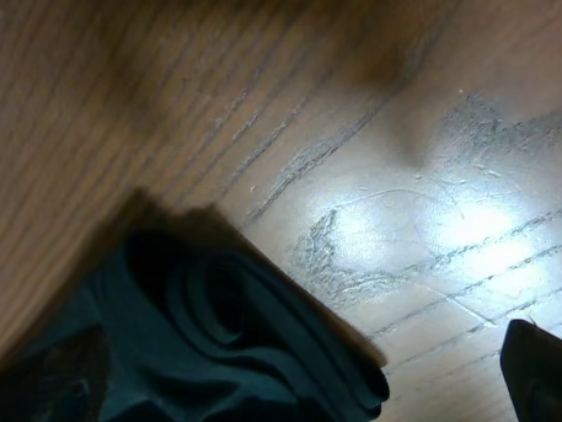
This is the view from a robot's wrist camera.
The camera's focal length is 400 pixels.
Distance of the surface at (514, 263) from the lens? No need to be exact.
around 14 cm
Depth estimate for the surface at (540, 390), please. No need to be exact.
around 8 cm
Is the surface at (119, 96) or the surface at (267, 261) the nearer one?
the surface at (119, 96)
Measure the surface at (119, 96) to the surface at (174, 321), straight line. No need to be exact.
around 8 cm
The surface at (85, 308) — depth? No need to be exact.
around 17 cm
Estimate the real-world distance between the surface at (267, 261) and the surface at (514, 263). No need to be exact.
around 9 cm
